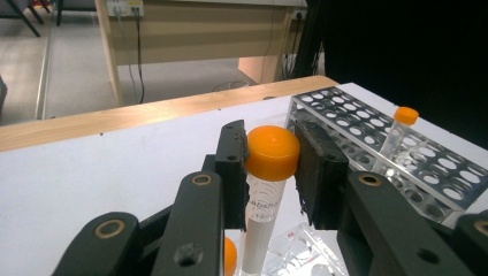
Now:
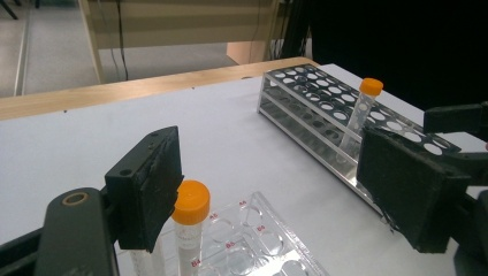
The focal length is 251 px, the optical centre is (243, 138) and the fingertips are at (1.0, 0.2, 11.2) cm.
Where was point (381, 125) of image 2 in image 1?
[414, 152]
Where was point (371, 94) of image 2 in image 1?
[406, 123]
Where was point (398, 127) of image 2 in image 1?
[431, 153]
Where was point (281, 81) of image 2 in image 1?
[309, 105]
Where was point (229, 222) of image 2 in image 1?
[280, 254]
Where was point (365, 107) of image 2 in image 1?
[397, 133]
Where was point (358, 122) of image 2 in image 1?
[390, 148]
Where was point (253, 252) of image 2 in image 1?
out of view
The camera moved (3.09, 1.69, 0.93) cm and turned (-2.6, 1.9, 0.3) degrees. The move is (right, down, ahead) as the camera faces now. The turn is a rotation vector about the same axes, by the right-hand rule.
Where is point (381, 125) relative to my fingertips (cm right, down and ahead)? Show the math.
In image 1: (414, 152)
Lens distortion: small
With the camera's turn undone = (414, 152) rotated by (2.6, -1.9, -0.3) degrees = (402, 140)
Shift in x = 402 − 381 = 21 px
Pixels from centre = 402 − 243 = 159 px
Depth = (focal length × move right − pixels from centre × move ahead) / shift = (251 × 3.09 − 159 × 0.93) / 21 = (775.59 − 147.87) / 21 = 627.72 / 21 = 29.9 cm
Right of the camera = (x − centre x) × depth / focal length = (381 − 243) × 29.9 / 251 = 16.4 cm
Down from the camera = (y − centre y) × depth / focal length = (125 − 138) × 29.9 / 251 = -1.5 cm
From the fingertips = (right, down, depth) − fingertips = (16.4, -1.5, 29.9) − (1.0, 0.2, 11.2) = (15.4, -1.7, 18.7) cm
Between the fingers? no
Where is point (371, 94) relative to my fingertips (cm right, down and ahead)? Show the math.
In image 1: (406, 123)
Lens distortion: small
With the camera's turn undone = (406, 123) rotated by (2.6, -1.9, -0.3) degrees = (395, 111)
Shift in x = 395 − 371 = 24 px
Pixels from centre = 395 − 243 = 152 px
Depth = (focal length × move right − pixels from centre × move ahead) / shift = (251 × 3.09 − 152 × 0.93) / 24 = (775.59 − 141.36) / 24 = 634.23 / 24 = 26.4 cm
Right of the camera = (x − centre x) × depth / focal length = (371 − 243) × 26.4 / 251 = 13.5 cm
Down from the camera = (y − centre y) × depth / focal length = (94 − 138) × 26.4 / 251 = -4.6 cm
From the fingertips = (right, down, depth) − fingertips = (13.5, -4.6, 26.4) − (1.0, 0.2, 11.2) = (12.5, -4.8, 15.2) cm
Between the fingers? no
